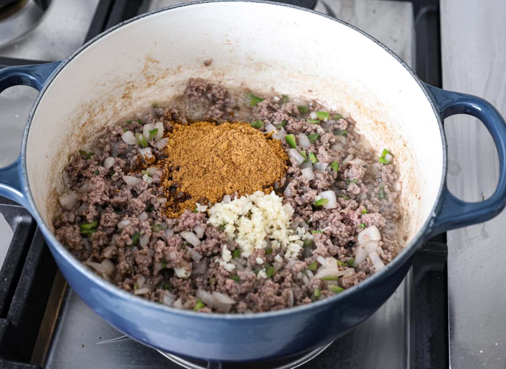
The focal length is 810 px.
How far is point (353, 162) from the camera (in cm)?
53.6
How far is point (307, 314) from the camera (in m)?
0.399
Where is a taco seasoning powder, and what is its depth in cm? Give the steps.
Position in the image: (218, 163)
Edges: (166, 173), (283, 151)
Size in pixels = √((283 - 166)² + (173 - 151)²) = 119 px
Real size ≈ 7.6 cm
Distance = focal length × real size / size in pixels = 810 × 7.6 / 119 = 51.7 cm
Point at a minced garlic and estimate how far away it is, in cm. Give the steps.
Position in the image: (258, 224)
Edges: (209, 210), (302, 236)
Size in pixels = √((302 - 209)² + (236 - 210)²) = 97 px
Real size ≈ 5.8 cm
Distance = focal length × real size / size in pixels = 810 × 5.8 / 97 = 48.4 cm
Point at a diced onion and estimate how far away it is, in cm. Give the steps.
Position in the image: (215, 300)
Edges: (195, 293), (231, 306)
Size in pixels = √((231 - 195)² + (306 - 293)²) = 38 px
Real size ≈ 2.2 cm
Distance = focal length × real size / size in pixels = 810 × 2.2 / 38 = 46.9 cm
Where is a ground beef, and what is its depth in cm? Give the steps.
Position in the image: (265, 267)
Edges: (55, 216), (397, 204)
Size in pixels = √((397 - 55)² + (216 - 204)²) = 342 px
Real size ≈ 21.1 cm
Distance = focal length × real size / size in pixels = 810 × 21.1 / 342 = 50.0 cm
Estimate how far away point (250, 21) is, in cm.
53.3
